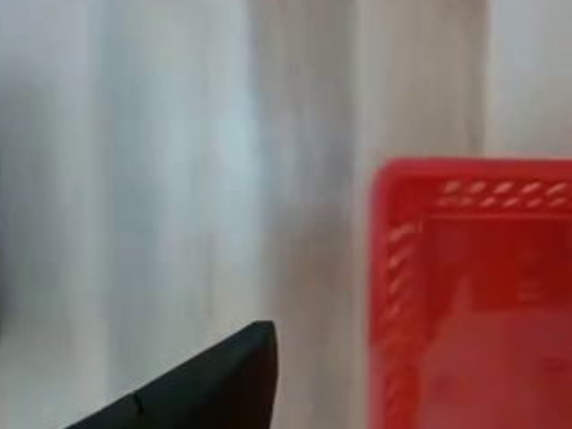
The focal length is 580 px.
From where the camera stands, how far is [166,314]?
21.3 centimetres

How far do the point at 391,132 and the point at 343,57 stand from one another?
0.098ft

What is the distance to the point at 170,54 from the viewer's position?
0.209 metres

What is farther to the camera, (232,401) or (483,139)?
(483,139)

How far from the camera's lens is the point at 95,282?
8.55 inches

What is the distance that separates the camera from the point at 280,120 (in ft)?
0.665

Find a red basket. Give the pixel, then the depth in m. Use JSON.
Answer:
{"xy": [515, 365], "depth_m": 0.190}

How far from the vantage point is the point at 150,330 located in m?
0.214

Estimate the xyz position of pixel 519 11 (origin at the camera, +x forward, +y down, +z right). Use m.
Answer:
(0.187, -0.068, 0.078)

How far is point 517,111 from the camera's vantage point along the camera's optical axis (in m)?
0.188

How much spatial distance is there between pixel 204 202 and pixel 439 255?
84 millimetres

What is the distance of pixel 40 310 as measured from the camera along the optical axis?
0.221 metres

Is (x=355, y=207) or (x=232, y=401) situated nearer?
(x=232, y=401)

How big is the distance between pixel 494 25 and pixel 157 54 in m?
0.115

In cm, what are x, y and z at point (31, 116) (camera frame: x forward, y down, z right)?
(21.8, -3.4, -8.7)

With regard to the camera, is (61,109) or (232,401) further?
(61,109)

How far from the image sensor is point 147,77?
0.210m

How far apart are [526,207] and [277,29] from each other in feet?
0.337
